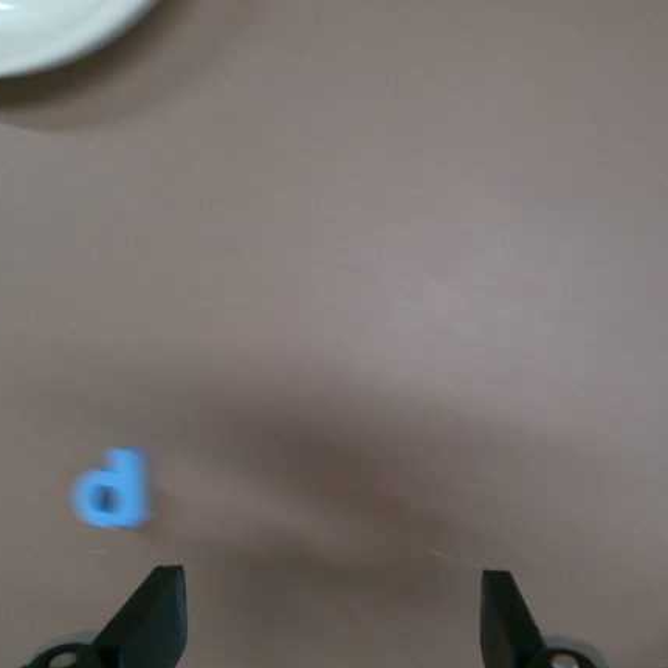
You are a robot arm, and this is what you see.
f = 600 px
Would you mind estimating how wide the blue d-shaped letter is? Approximately 3.4 centimeters.
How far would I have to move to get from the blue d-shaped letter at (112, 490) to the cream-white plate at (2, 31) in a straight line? Approximately 19.9 centimeters.
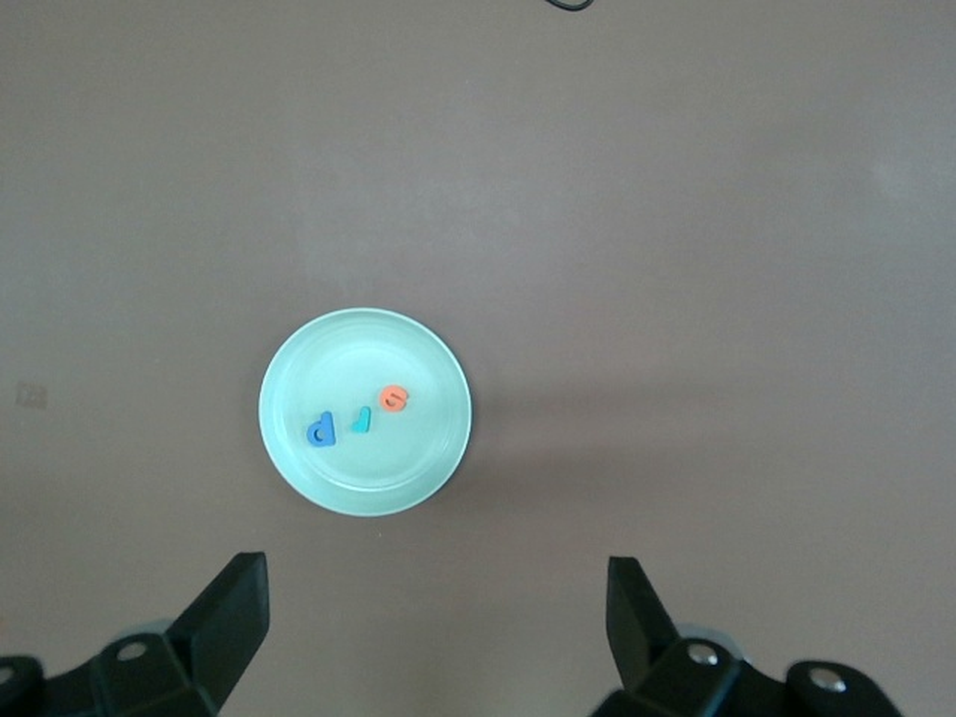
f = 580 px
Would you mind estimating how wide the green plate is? Approximately 19.9 centimeters.
